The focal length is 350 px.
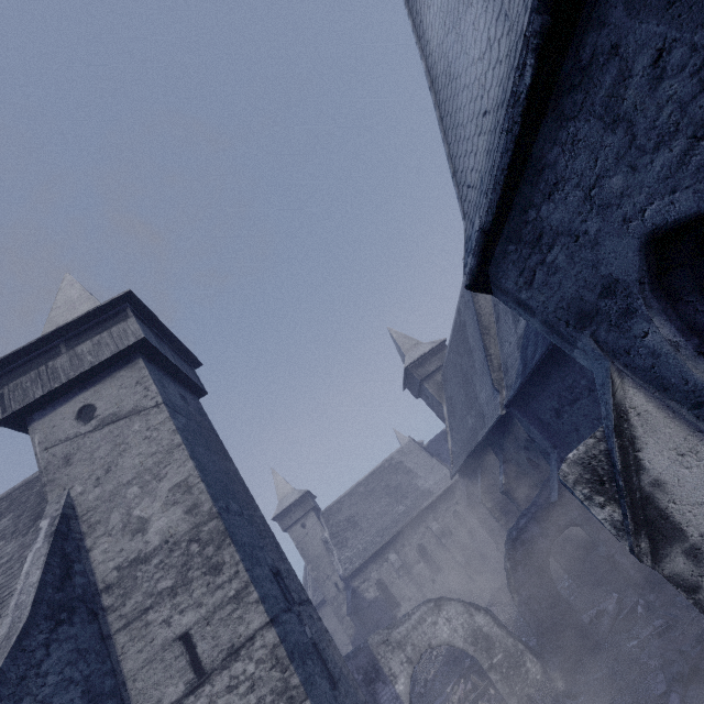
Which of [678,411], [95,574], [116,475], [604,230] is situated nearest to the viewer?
[604,230]

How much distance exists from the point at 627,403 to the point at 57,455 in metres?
10.9

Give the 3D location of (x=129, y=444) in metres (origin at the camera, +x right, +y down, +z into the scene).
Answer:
(-5.22, 2.18, 8.24)

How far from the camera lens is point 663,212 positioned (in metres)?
2.24

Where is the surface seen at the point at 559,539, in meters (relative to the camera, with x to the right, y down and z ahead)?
(8.75, 7.92, 14.86)

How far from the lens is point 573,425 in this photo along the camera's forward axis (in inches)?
451

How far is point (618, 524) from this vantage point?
9.71 ft

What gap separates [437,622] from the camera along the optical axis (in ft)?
42.1

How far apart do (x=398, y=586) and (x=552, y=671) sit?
20382 mm

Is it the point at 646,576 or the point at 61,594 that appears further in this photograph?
the point at 646,576

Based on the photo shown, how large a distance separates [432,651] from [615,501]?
2637cm

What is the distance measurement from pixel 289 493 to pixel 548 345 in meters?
33.2

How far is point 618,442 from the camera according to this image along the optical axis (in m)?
3.01

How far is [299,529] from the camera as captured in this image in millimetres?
34156

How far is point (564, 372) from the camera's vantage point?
10336mm

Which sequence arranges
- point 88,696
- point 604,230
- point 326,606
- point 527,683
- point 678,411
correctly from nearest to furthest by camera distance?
point 604,230
point 678,411
point 88,696
point 527,683
point 326,606

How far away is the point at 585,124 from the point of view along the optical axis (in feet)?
7.62

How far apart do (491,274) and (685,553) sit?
283cm

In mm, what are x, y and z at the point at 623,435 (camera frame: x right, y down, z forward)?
(2320, 711, 3012)

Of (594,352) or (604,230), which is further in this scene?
(594,352)

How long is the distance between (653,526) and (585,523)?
10.8m

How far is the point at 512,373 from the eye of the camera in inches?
511

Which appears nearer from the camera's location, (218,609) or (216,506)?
(218,609)
